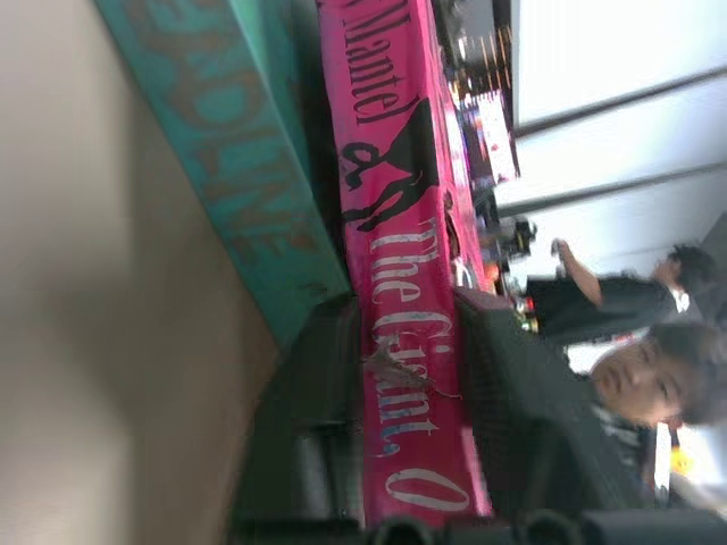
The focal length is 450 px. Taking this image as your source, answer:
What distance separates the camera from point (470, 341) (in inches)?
3.35

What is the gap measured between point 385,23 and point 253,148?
0.043 m

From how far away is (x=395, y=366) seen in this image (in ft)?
0.307

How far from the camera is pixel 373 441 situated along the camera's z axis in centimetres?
9.3

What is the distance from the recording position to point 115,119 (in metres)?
0.100

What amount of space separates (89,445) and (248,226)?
0.213ft

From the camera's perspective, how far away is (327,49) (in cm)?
10.7

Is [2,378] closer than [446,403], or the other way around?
[2,378]

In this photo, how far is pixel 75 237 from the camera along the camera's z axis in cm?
8.5

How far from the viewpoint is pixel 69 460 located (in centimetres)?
7.5

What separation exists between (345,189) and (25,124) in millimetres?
62

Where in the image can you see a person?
[636, 363]

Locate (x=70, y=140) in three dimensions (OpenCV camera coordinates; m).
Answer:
(-0.058, -0.027, 0.088)

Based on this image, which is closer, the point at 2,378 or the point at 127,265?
the point at 2,378

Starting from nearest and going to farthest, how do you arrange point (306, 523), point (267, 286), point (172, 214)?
point (306, 523), point (172, 214), point (267, 286)

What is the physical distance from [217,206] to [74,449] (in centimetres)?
6.8

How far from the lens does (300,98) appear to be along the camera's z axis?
12.1 cm

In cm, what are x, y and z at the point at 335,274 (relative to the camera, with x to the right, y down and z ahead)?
(-0.8, 0.0, 12.7)
